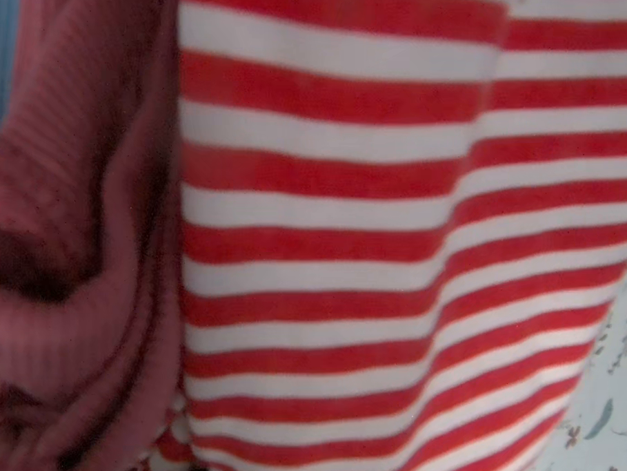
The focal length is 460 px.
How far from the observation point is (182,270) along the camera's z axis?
64mm

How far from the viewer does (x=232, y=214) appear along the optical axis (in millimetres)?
61

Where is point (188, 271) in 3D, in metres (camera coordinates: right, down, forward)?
(-0.017, 0.005, 0.063)

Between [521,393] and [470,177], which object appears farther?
[521,393]

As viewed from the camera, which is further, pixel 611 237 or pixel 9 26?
pixel 611 237

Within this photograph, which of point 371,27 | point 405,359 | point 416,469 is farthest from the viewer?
point 416,469

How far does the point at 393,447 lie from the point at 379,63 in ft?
0.210

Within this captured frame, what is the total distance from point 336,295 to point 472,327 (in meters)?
0.045

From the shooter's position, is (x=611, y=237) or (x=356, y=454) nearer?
(x=356, y=454)

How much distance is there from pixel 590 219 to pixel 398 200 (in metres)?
0.059

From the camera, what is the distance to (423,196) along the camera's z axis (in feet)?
0.246

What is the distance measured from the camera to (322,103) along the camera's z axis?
0.202ft

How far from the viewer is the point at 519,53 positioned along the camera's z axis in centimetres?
9.4

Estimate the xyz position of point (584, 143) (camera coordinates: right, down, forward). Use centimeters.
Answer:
(4.8, -1.6, 10.8)

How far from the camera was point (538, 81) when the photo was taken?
0.098 metres

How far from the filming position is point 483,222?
0.329 feet

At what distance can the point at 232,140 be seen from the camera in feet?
0.189

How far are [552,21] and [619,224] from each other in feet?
0.148

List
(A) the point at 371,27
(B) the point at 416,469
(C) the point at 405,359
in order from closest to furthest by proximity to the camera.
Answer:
(A) the point at 371,27
(C) the point at 405,359
(B) the point at 416,469

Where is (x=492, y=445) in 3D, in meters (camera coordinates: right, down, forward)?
(0.037, 0.044, 0.121)

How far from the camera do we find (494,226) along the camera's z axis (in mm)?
102

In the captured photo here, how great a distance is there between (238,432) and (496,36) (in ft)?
0.220

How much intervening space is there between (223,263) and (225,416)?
0.086ft
